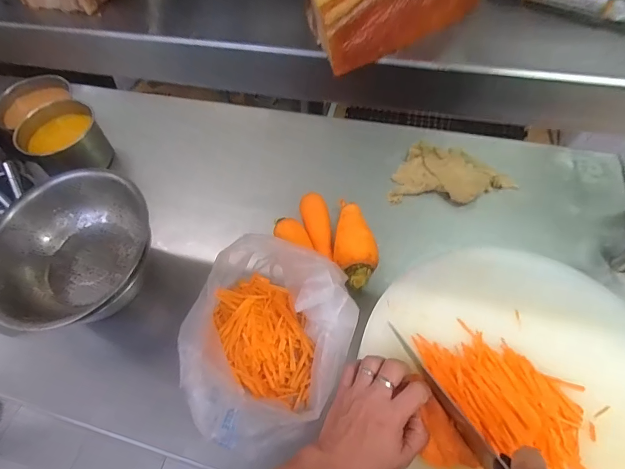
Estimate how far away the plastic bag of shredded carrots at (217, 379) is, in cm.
52.3
